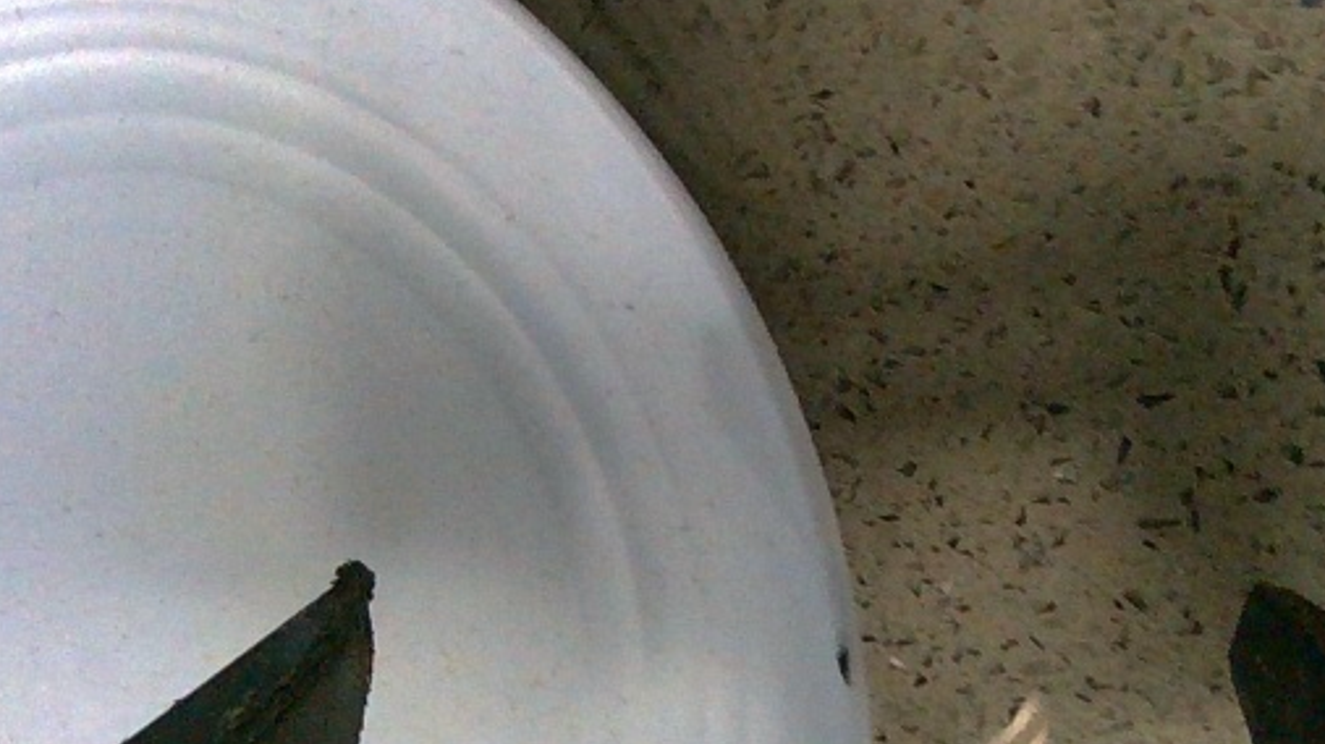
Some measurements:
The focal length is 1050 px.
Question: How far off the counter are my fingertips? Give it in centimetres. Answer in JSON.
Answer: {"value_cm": 3.2}

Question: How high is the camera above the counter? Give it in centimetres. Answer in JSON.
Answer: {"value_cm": 13.2}

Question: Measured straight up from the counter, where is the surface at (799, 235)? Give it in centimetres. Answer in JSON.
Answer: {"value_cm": 0.0}

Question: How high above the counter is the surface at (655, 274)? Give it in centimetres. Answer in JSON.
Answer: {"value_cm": 1.8}

